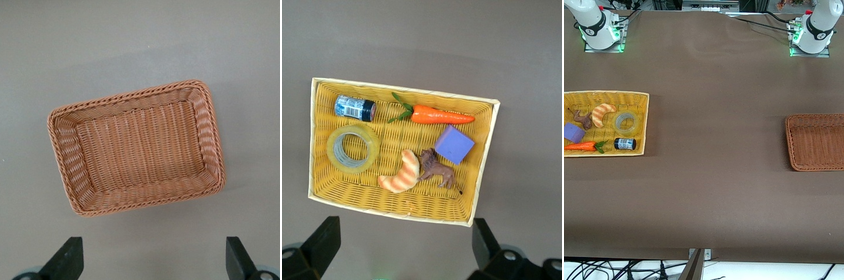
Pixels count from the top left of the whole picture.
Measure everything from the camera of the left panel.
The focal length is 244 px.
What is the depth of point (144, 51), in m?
0.530
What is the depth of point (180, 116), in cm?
54.6
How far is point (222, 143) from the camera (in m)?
0.559
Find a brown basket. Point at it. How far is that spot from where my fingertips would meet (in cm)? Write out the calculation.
Where the fingertips would meet: at (155, 242), depth ≈ 16.4 cm
Brown basket: at (134, 98), depth ≈ 48.1 cm
Ahead = object depth - fingertip depth = 48.1 - 16.4 = 31.7 cm
Right of the fingertips ≈ -6.1 cm
Down from the fingertips ≈ -16.6 cm
Straight-line distance = sqrt(ahead^2 + right^2 + down^2) = sqrt(31.7^2 + (-6.1)^2 + (-16.6)^2) = 36.3 cm
